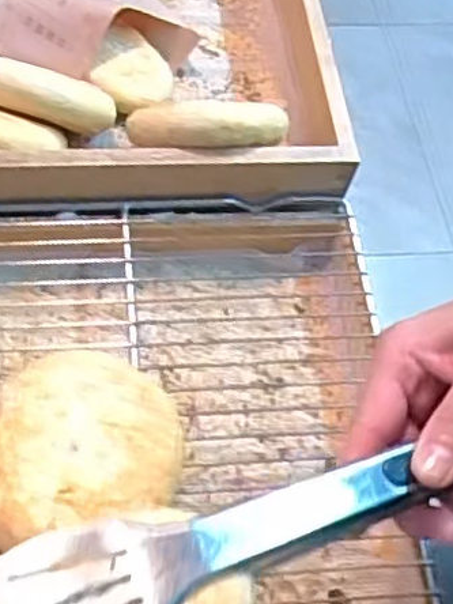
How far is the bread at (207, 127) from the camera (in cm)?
52.0
